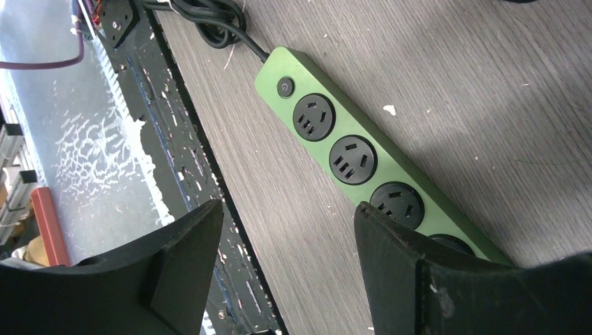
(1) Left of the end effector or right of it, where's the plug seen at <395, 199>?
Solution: Right!
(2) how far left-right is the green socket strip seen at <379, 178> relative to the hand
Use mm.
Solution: About 64 mm right, I think.
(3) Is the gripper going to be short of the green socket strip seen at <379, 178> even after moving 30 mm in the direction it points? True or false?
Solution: True
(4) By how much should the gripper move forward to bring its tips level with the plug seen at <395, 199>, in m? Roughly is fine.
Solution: Still 0.03 m.
